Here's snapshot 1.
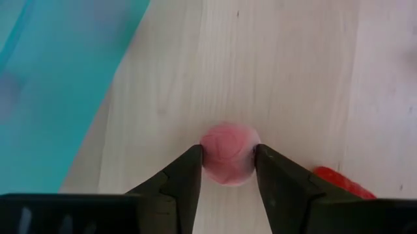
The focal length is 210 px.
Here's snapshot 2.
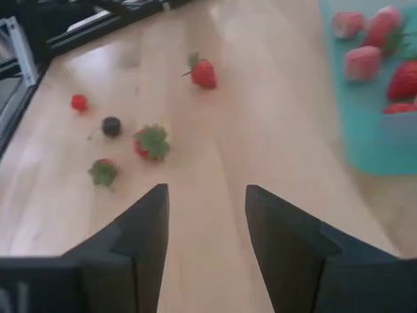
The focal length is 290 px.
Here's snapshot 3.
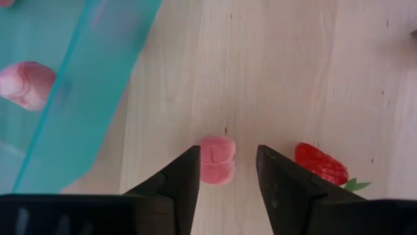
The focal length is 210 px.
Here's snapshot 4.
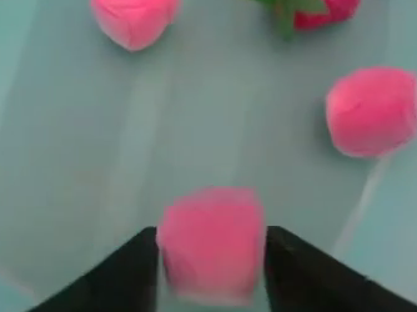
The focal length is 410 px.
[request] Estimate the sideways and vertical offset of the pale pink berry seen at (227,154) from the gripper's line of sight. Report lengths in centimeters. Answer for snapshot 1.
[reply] left 0.2 centimeters and up 0.3 centimeters
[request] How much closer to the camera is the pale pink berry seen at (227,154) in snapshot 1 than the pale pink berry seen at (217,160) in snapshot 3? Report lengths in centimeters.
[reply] 2.4 centimeters
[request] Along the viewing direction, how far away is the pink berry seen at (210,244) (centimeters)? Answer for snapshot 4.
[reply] 10.5 centimeters
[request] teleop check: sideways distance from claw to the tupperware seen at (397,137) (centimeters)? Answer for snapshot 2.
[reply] right 12.6 centimeters
